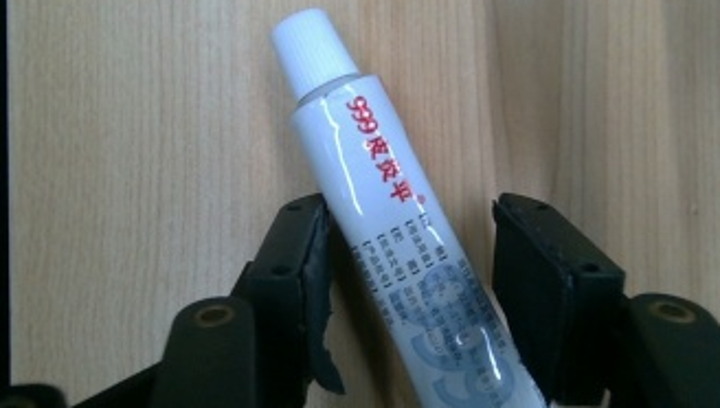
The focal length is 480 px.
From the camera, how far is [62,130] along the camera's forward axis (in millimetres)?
113

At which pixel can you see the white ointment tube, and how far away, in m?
[398, 253], 0.091 m

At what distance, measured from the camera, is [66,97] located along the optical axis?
0.113 m

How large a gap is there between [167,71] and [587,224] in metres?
0.104

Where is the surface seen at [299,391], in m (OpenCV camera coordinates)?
(-0.009, 0.027, 0.069)

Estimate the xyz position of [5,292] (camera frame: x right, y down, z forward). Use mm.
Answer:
(-85, 21, 116)

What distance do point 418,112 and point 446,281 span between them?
0.041m

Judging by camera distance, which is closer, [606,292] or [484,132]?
[606,292]

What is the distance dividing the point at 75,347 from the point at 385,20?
104 millimetres

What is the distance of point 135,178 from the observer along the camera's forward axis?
0.367 feet

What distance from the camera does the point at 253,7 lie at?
11.2 centimetres

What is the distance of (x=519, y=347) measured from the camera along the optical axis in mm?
83

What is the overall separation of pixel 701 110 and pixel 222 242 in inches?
4.59

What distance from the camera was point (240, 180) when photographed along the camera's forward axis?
111 millimetres

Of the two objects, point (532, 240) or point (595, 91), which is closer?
point (532, 240)

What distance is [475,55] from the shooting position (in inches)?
4.37

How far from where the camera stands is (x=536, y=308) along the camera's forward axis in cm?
7.3

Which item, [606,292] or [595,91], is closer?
[606,292]
